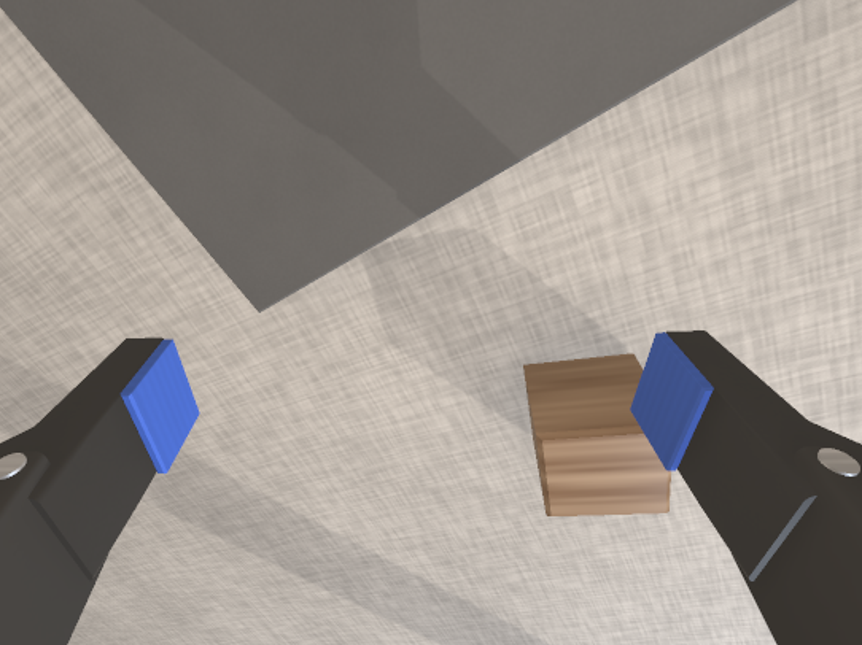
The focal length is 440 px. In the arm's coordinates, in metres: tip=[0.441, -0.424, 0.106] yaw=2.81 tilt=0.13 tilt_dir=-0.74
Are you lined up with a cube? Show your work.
Cube: at (594, 439)
Going straight down, the gripper lands at: (428, 284)
Error right in the image ≈ 0.049 m
Error up in the image ≈ -0.029 m
Image right, in the arm's axes = (cos(yaw), sin(yaw)) = (cos(2.81), sin(2.81)) = (-0.946, 0.326)
Image up, in the arm's axes = (-sin(yaw), cos(yaw)) = (-0.326, -0.946)
Move = error right × image right + error up × image up = 0.049 × (-0.946, 0.326) + (-0.029) × (-0.326, -0.946) = (-0.037, 0.043) m
New position = tip + move = (0.441, -0.424) + (-0.037, 0.043) = (0.404, -0.381) m
Length of the move = √((-0.037)² + 0.043²) = 0.057 m
Lined up (within 0.02 m)? 0.057 ≥ 0.02, so no
